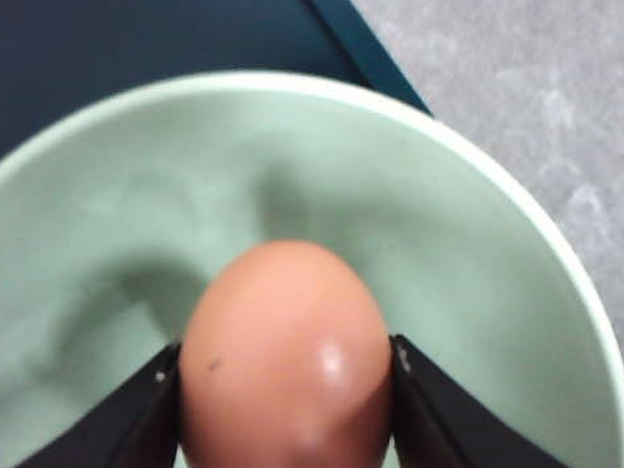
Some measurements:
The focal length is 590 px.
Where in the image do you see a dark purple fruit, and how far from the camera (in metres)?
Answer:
Can't see any dark purple fruit.
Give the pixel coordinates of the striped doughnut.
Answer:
Not in view.
